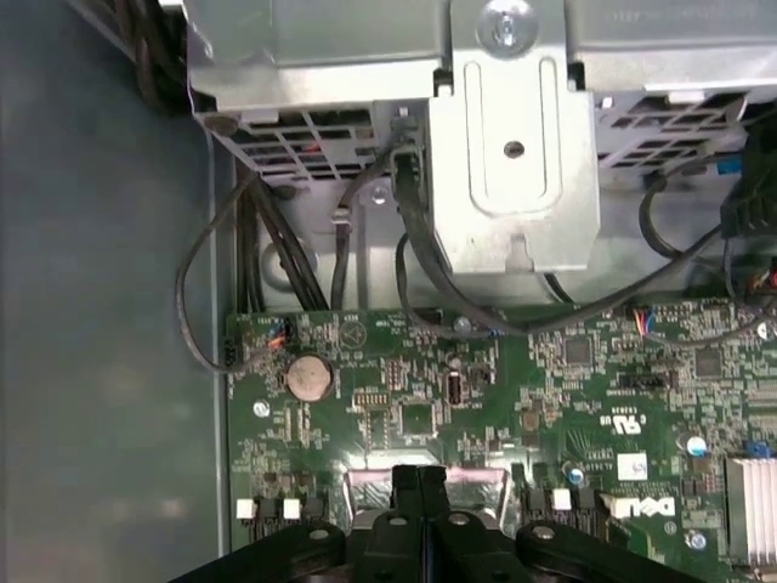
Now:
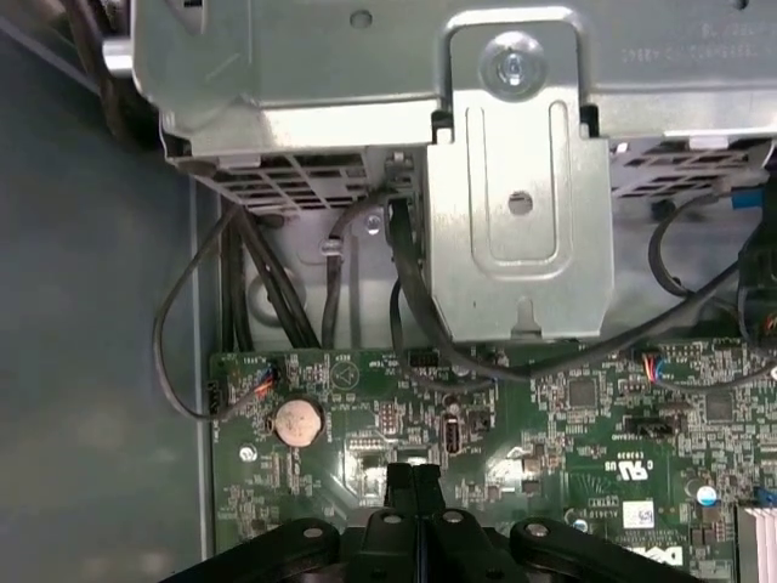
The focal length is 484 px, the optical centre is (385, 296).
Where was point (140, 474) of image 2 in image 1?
[163, 412]
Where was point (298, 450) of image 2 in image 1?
[308, 405]
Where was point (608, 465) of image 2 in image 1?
[603, 420]
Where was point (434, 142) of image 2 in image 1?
[435, 96]
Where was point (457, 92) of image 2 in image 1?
[456, 51]
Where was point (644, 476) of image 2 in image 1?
[637, 430]
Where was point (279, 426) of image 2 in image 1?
[291, 381]
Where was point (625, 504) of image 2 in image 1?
[620, 457]
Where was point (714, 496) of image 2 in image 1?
[704, 447]
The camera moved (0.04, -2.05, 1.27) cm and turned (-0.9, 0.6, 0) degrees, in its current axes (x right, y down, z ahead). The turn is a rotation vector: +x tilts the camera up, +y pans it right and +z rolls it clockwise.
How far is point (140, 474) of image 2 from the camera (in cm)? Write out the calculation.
Match in image 1: (163, 412)
Lens distortion: small
Without the rotation = (163, 412) rotated by (0.9, -0.6, 0) degrees = (158, 405)
Disparity in y = 405 - 474 = -69 px
Pixels from centre = 405 - 296 = 109 px
Depth = (focal length * move down - pixels from centre * move ahead) / disparity = (484 * (-2.05) - 109 * 1.27) / (-69) = (-992.2 - 138.43) / (-69) = -1130.63 / (-69) = 16.4 cm
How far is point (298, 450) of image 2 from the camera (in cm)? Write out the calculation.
Match in image 1: (308, 405)
Lens distortion: small
Without the rotation = (308, 405) rotated by (0.9, -0.6, 0) degrees = (303, 397)
Disparity in y = 397 - 450 = -53 px
Pixels from centre = 397 - 296 = 101 px
Depth = (focal length * move down - pixels from centre * move ahead) / disparity = (484 * (-2.05) - 101 * 1.27) / (-53) = (-992.2 - 128.27) / (-53) = -1120.47 / (-53) = 21.1 cm
